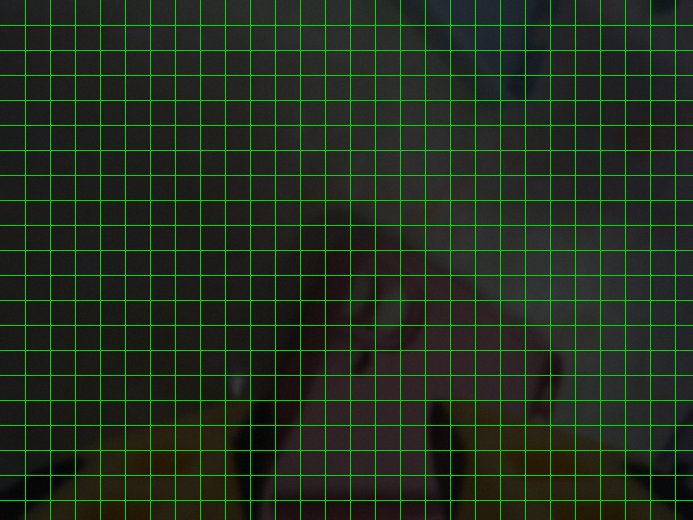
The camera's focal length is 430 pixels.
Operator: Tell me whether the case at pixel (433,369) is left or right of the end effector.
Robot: Right
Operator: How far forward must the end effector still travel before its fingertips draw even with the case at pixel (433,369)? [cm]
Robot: 3.7 centimeters
